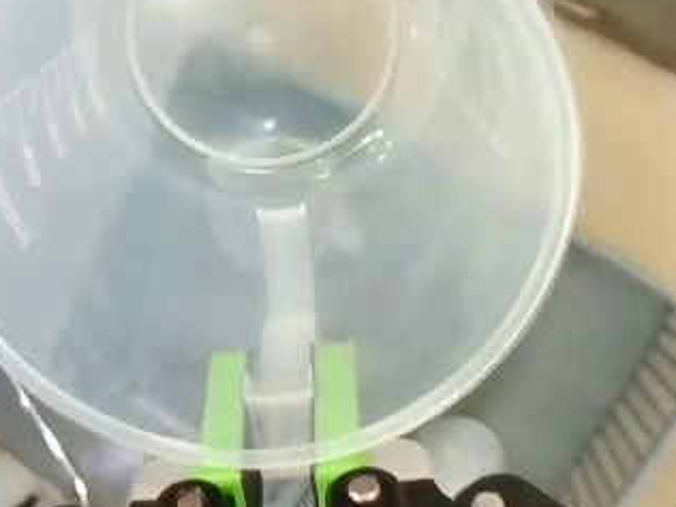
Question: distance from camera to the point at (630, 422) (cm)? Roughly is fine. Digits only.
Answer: 60

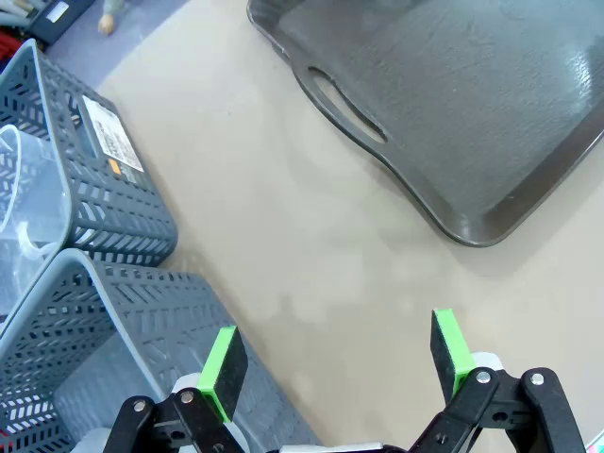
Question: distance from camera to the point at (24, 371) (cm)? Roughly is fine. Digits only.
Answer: 21

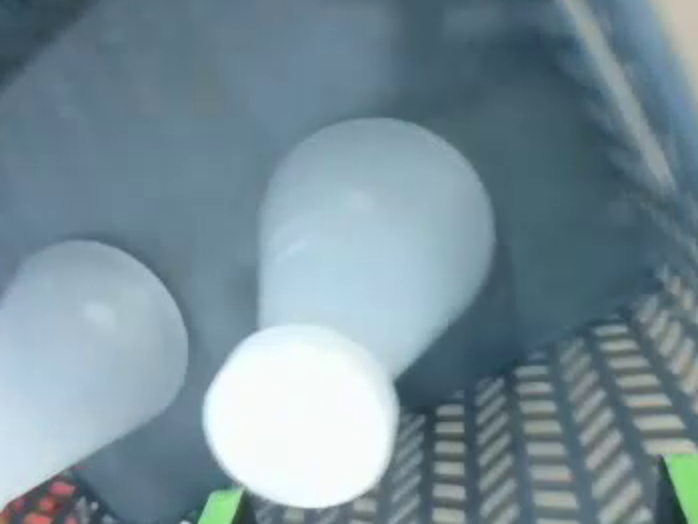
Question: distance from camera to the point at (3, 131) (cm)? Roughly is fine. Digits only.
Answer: 28

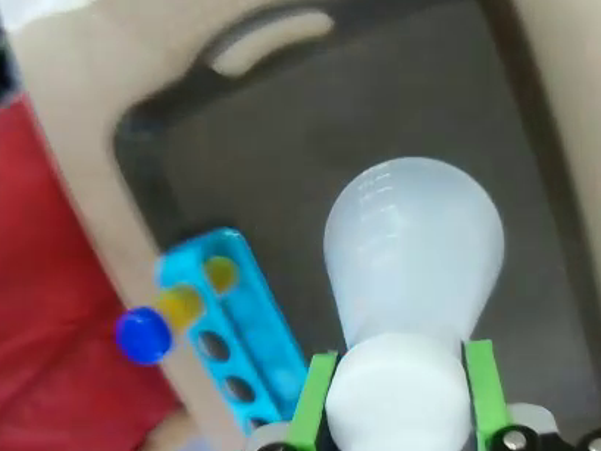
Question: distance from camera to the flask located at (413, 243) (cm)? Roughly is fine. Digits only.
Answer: 18

